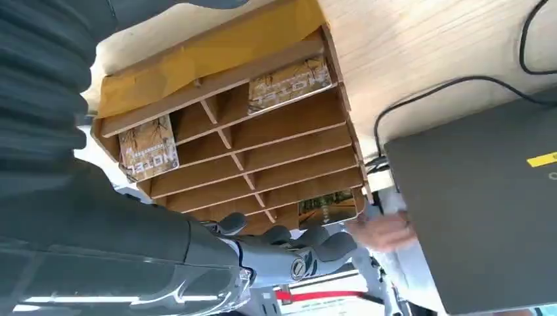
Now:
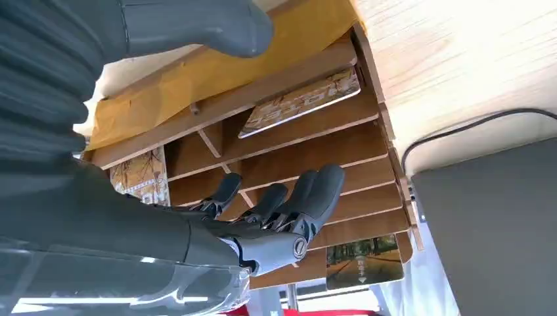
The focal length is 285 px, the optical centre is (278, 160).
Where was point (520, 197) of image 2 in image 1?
[474, 154]
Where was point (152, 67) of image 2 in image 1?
[153, 49]
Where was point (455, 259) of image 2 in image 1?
[420, 209]
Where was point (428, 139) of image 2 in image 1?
[394, 107]
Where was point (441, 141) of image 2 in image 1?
[407, 108]
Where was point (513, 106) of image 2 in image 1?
[464, 74]
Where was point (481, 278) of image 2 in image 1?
[441, 222]
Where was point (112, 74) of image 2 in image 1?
[112, 54]
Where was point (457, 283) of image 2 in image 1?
[421, 228]
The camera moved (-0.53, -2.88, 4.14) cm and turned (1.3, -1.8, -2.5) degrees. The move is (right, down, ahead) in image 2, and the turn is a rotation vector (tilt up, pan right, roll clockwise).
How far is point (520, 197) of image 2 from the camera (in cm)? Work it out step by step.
In image 1: (474, 154)
Lens distortion: small
Corrected for the turn = (474, 154) rotated by (-1.3, 1.8, 2.5) degrees = (487, 169)
Parallax in x = 487 - 520 = -33 px
Pixels from centre = 487 - 278 = 209 px
Depth = (focal length * move right - pixels from centre * move ahead) / parallax = (285 * (-0.53) - 209 * 4.14) / (-33) = (-151.05 - 865.26) / (-33) = -1016.31 / (-33) = 30.8 cm
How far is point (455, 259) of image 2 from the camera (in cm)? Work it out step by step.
In image 1: (420, 209)
Lens distortion: small
Corrected for the turn = (420, 209) rotated by (-1.3, 1.8, 2.5) degrees = (430, 223)
Parallax in y = 223 - 259 = -36 px
Pixels from centre = 223 - 160 = 63 px
Depth = (focal length * move down - pixels from centre * move ahead) / parallax = (285 * (-2.88) - 63 * 4.14) / (-36) = (-820.8 - 260.82) / (-36) = -1081.62 / (-36) = 30.0 cm
